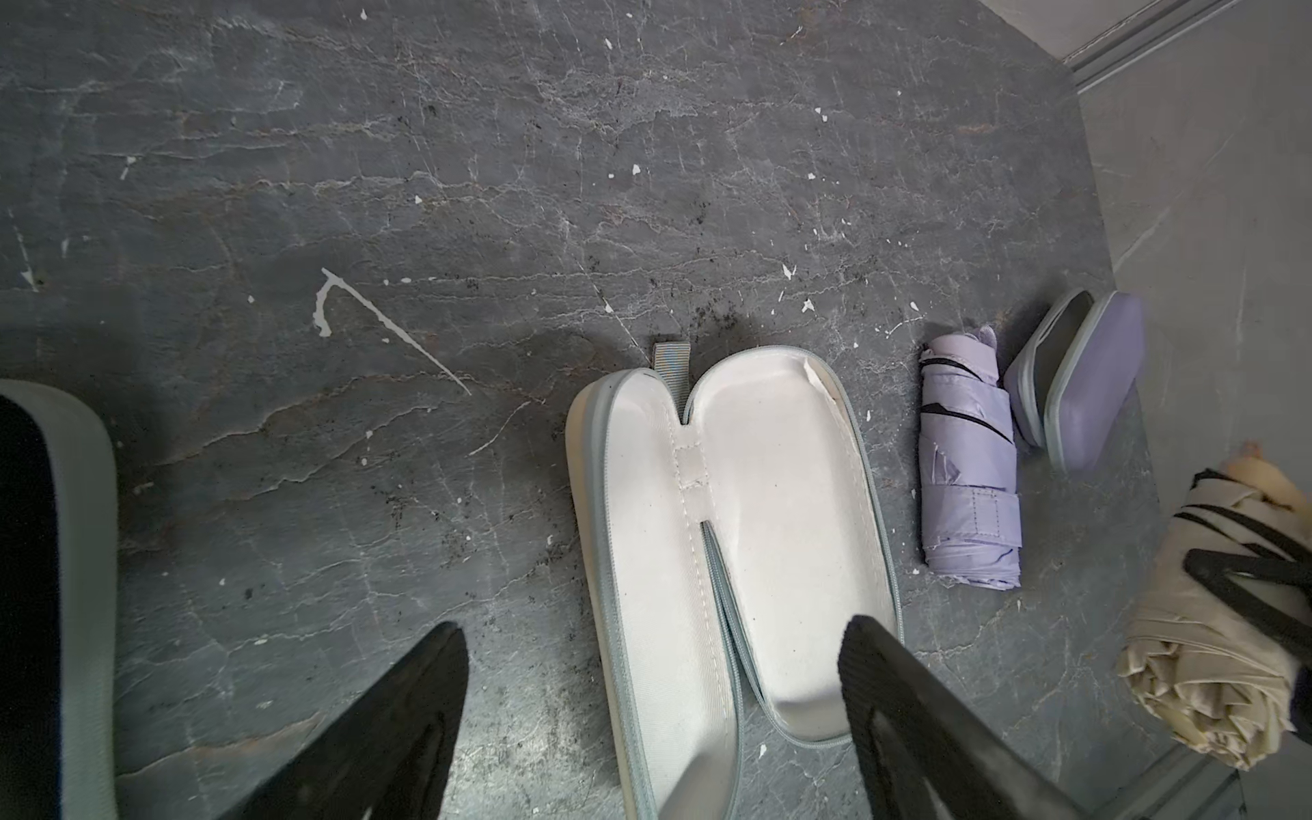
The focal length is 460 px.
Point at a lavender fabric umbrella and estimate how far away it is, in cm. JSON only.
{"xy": [967, 445], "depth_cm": 29.9}
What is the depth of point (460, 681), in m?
0.092
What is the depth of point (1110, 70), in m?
0.574
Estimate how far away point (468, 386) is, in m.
0.196
